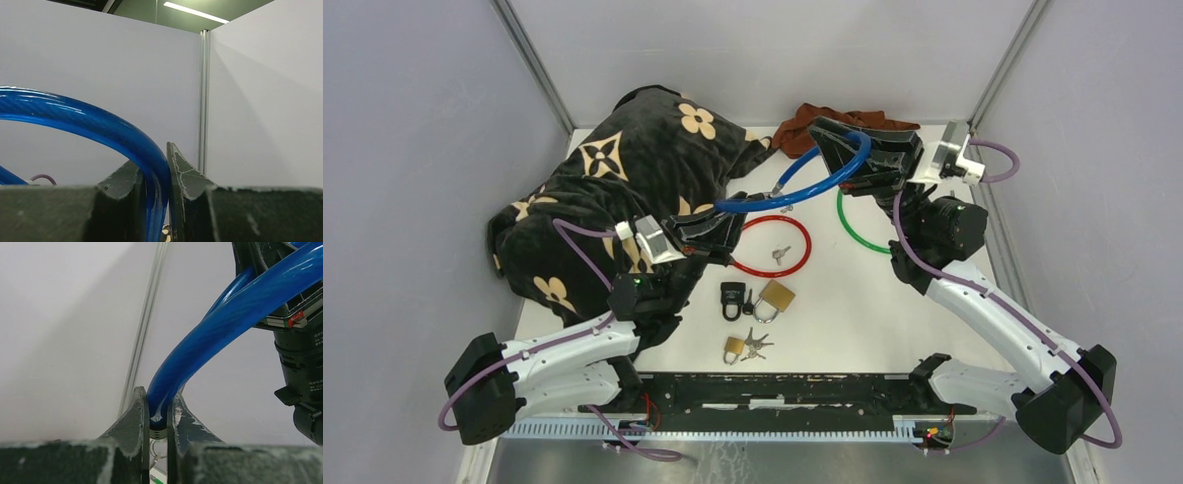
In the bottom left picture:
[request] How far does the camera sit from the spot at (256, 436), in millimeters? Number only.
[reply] 734
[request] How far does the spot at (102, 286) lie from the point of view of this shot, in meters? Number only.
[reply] 0.792
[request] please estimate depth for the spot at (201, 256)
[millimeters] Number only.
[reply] 857
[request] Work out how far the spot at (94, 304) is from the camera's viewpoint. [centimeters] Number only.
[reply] 78.6
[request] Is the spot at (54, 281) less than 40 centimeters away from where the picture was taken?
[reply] No
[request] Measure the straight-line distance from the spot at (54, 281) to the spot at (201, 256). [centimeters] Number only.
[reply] 48.0
